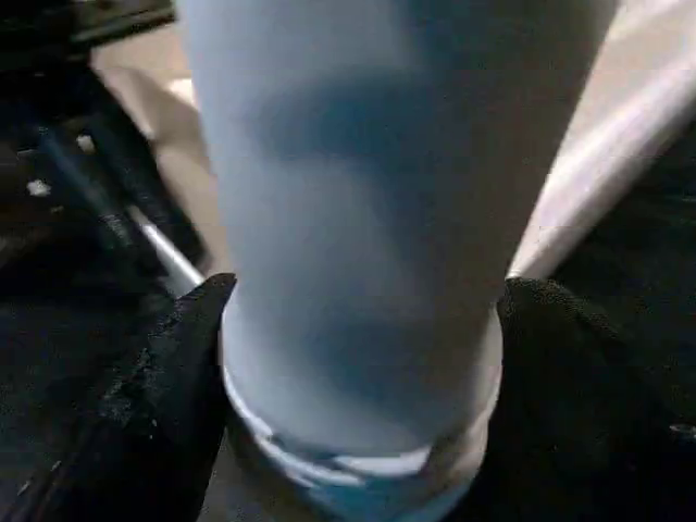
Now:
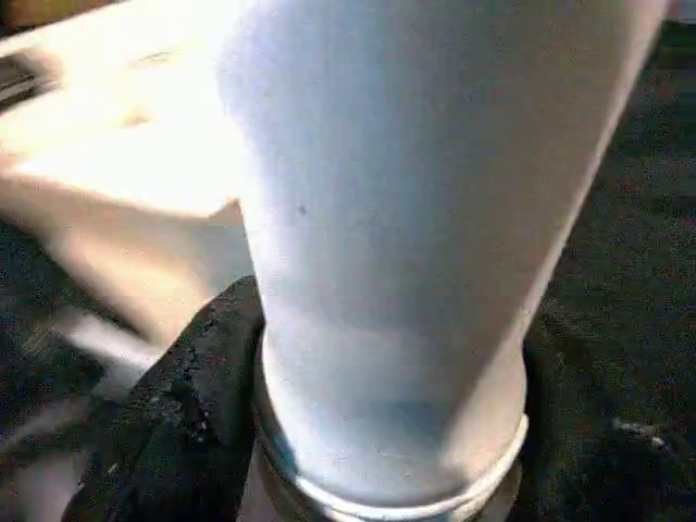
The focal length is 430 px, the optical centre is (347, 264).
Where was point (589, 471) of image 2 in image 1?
on the gripper
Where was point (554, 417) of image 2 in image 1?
on the gripper
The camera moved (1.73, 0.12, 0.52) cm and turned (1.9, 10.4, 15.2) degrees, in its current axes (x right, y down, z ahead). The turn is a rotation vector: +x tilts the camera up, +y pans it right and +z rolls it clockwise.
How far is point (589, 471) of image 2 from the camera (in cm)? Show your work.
Match in image 1: it moves with the camera, so can't triangulate
Depth ≈ 6.1 cm
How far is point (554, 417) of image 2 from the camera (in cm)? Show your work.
Match in image 1: it moves with the camera, so can't triangulate
Depth ≈ 6.8 cm
